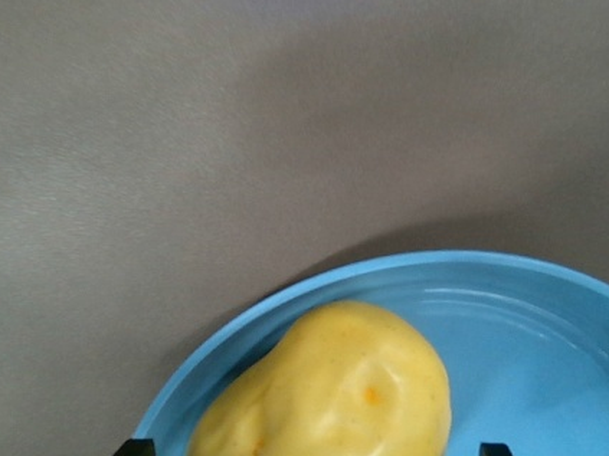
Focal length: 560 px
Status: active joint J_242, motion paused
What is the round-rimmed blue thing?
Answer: It is a blue plate or shallow dish.
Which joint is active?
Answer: Joint J_242
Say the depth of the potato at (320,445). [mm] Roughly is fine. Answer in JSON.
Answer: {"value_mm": 137}
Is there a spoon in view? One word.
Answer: No
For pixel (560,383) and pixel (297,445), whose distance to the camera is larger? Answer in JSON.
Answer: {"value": "pixel (560,383)"}
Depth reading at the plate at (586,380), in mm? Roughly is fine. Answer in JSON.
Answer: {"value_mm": 171}
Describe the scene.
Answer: A lumpy, shiny yellow object that looks like a potato sits in a blue dish. The dish rests on a plain grey-brown surface, and both are cut off by the bottom of the photo. Two small dark tips, likely the gripper's, show at the bottom edge.
